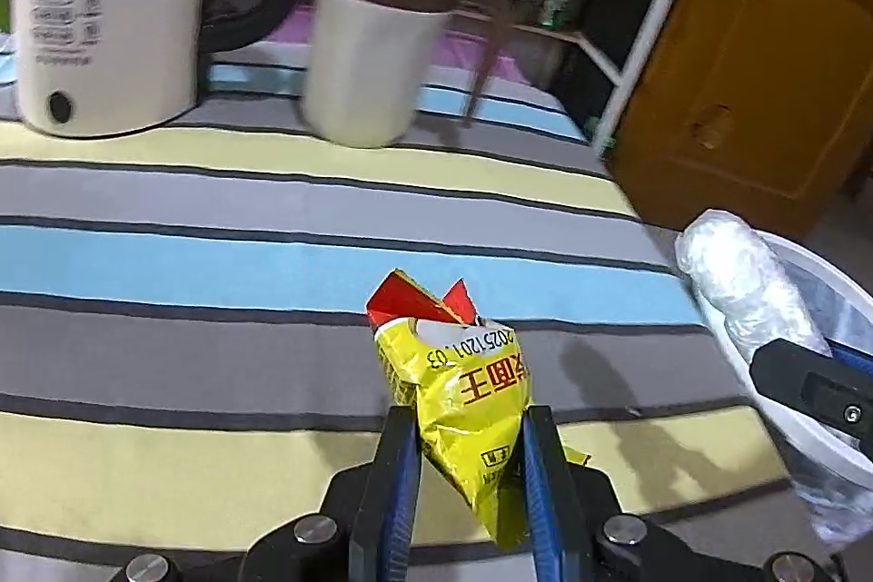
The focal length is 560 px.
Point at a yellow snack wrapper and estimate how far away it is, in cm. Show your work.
Pixel: (451, 364)
Endpoints: (430, 295), (517, 543)
Size in pixels = √((517 - 430)² + (543 - 295)²) = 263 px
True size ≈ 5.8 cm
Depth = focal length × true size / size in pixels = 560 × 5.8 / 263 = 12.3 cm
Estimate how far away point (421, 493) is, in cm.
18.4
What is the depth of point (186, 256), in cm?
23.0
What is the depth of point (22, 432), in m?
0.14
